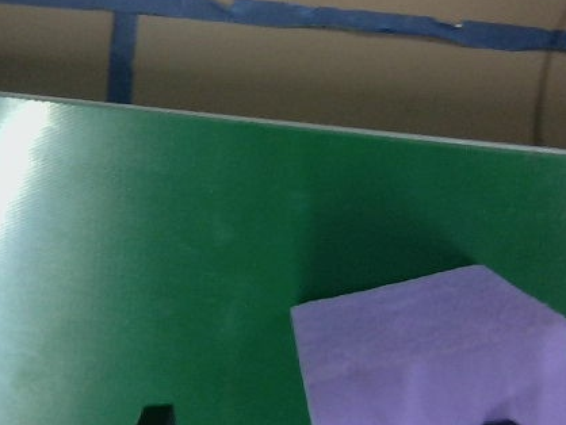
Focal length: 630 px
how far away is the purple foam block near (440, 389) from the camera in this shot
I need it in cm.
Answer: 14.4 cm
how far away is pixel (337, 134) from the camera in this shot
I need it in cm.
Answer: 18.3 cm
I'd like the distance from the camera to pixel (385, 336). I need it in cm.
Answer: 15.9 cm
What's the camera depth reading for pixel (442, 142) (cm)?
Answer: 18.4 cm
